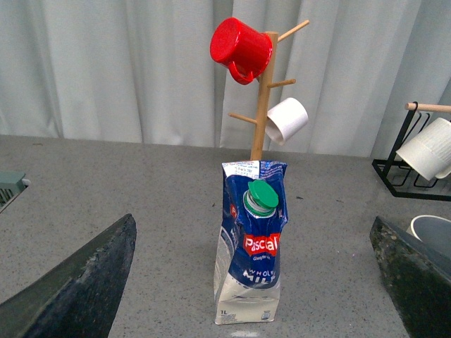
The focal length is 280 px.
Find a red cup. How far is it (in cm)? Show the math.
Pixel: (242, 48)
Edge pixels: (212, 37), (266, 66)
Apparent span = √((266 − 212)² + (66 − 37)²) = 61 px
Real span ≈ 9.4 cm
Distance from the camera = focal length × real span / apparent span = 280 × 9.4 / 61 = 43.1 cm
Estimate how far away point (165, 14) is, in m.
0.556
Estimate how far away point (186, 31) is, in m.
0.566
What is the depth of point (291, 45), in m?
0.577
